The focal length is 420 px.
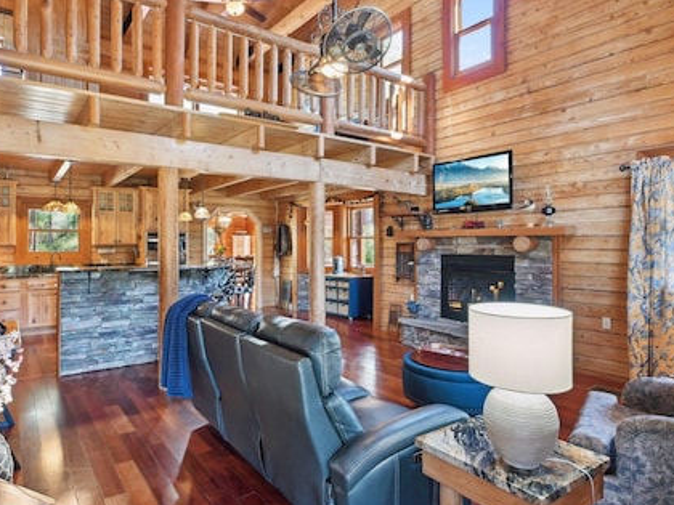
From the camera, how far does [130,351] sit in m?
4.86

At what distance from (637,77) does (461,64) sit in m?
2.19

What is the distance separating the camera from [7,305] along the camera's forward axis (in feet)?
19.3

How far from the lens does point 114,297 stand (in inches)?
185

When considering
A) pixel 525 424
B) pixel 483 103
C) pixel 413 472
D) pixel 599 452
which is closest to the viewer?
pixel 525 424

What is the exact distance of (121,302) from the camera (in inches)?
187

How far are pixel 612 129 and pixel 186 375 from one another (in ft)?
16.3

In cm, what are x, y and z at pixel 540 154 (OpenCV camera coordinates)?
(242, -120, 546)

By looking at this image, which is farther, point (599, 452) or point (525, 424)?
point (599, 452)

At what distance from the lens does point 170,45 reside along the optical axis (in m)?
3.73

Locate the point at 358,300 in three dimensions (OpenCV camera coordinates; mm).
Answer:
(350, 927, 8159)

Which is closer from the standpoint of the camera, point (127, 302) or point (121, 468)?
point (121, 468)

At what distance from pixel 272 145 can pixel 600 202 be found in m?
3.78

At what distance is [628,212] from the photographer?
4.75 metres

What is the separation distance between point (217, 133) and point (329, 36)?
88.8 inches

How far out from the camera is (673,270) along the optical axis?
173 inches

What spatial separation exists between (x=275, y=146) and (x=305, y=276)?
4439mm

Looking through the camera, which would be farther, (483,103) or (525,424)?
(483,103)

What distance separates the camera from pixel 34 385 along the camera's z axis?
398 cm

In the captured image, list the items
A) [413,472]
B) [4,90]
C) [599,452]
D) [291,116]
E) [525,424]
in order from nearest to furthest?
[525,424], [413,472], [599,452], [4,90], [291,116]

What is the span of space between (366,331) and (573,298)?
303cm

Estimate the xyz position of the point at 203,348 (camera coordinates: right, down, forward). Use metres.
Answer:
(-0.92, 0.65, 2.71)

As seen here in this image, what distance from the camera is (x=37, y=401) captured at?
3.57 m
